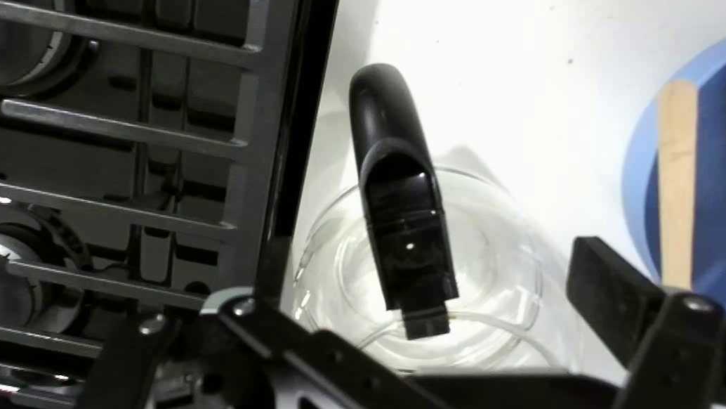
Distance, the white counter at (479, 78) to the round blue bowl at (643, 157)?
9.6 centimeters
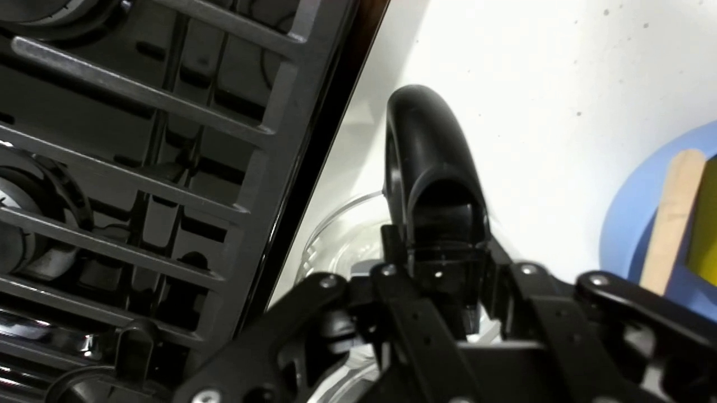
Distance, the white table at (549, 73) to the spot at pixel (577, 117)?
3.4 centimeters
